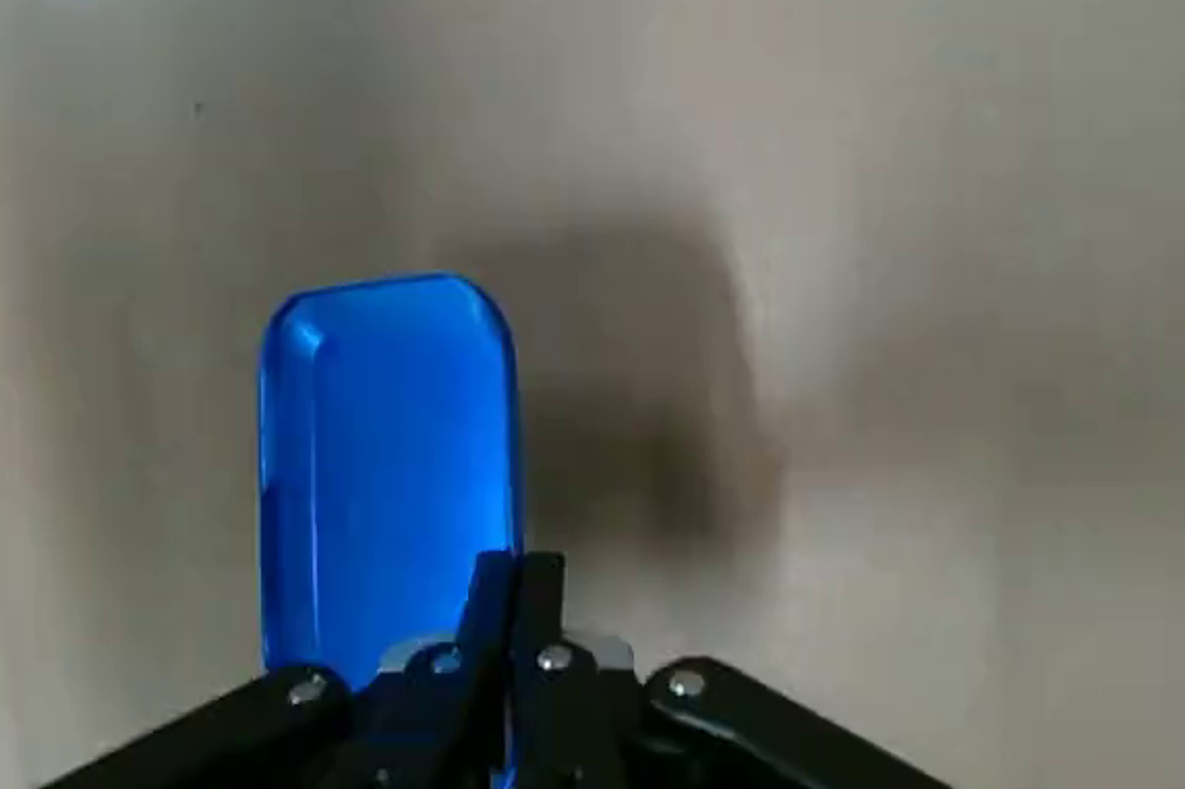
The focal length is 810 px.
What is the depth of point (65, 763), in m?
0.40
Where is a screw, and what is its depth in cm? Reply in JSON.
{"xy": [556, 655], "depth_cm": 10.9}
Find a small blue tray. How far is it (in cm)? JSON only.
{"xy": [390, 483], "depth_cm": 17.1}
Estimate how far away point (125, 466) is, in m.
0.33
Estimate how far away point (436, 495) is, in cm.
17.0
